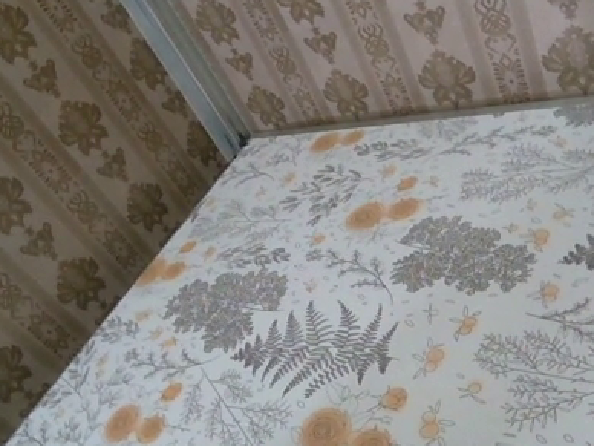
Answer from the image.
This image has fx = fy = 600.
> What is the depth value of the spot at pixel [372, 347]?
18.5 in
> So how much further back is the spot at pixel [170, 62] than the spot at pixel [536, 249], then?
14.9 in
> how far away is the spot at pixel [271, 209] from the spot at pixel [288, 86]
8.1 in
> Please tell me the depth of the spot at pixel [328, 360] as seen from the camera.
18.9 in
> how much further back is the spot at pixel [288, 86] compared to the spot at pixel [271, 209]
4.7 in
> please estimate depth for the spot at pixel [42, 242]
28.3 in
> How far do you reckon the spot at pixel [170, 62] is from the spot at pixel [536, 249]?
22.7 in
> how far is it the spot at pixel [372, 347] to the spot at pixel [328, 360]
1.5 in
